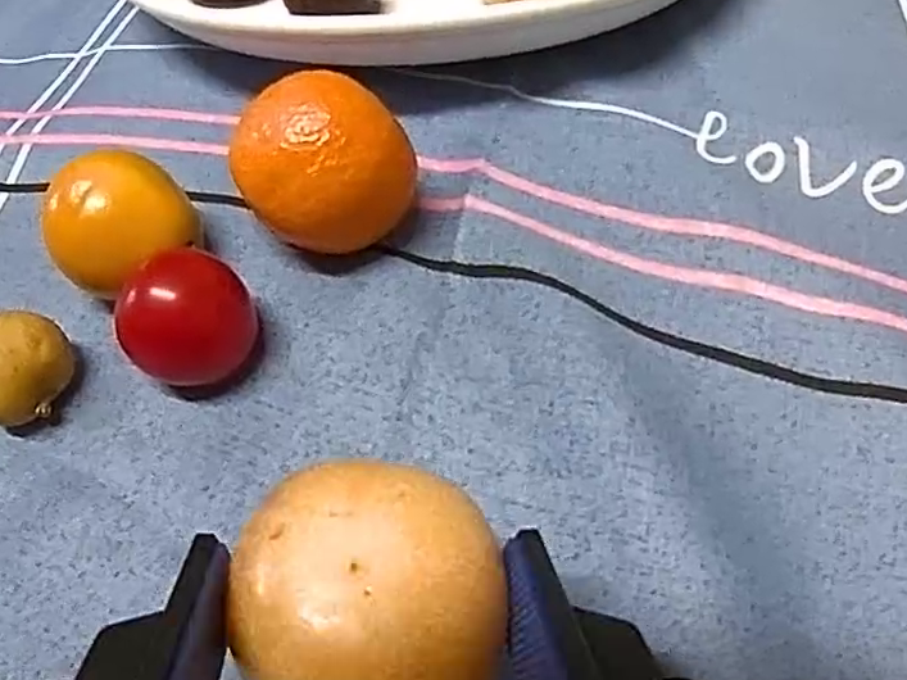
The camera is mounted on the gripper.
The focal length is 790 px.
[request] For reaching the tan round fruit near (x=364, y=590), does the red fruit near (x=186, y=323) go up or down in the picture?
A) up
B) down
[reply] B)
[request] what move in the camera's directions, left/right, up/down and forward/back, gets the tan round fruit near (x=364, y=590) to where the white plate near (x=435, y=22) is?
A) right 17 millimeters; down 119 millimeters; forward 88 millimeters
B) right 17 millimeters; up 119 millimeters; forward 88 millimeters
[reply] B)
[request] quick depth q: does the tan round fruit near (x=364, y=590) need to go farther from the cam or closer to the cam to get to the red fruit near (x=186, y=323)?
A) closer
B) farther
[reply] B)
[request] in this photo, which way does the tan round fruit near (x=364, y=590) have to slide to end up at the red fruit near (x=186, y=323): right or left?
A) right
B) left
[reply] B)
